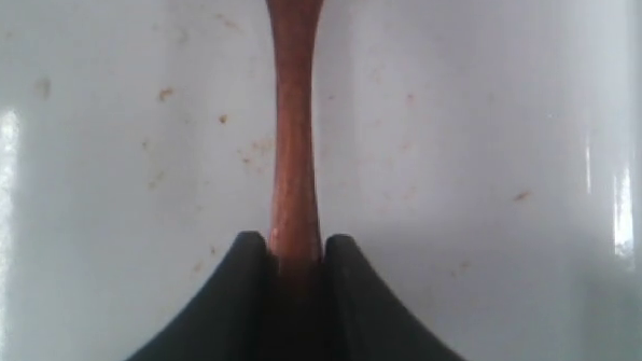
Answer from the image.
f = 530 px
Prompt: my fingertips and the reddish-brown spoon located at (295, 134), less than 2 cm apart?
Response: no

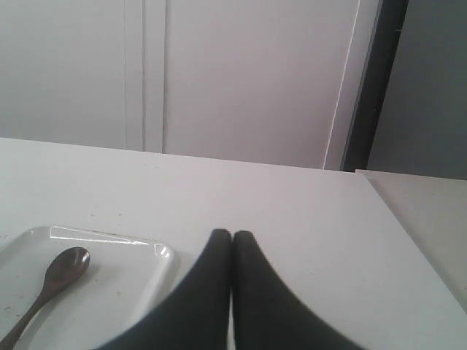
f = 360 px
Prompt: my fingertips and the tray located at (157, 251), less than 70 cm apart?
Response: yes

